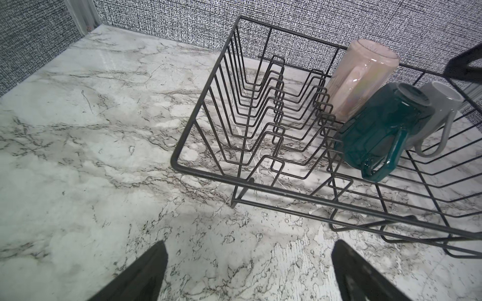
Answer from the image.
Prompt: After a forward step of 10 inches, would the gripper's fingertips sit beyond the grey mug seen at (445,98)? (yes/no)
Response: Yes

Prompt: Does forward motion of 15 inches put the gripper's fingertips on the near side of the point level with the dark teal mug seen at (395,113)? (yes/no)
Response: No

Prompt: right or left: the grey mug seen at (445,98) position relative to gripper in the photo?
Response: Right

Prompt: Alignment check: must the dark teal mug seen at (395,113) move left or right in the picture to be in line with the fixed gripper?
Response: Left

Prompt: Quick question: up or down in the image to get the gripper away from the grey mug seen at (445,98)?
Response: Down

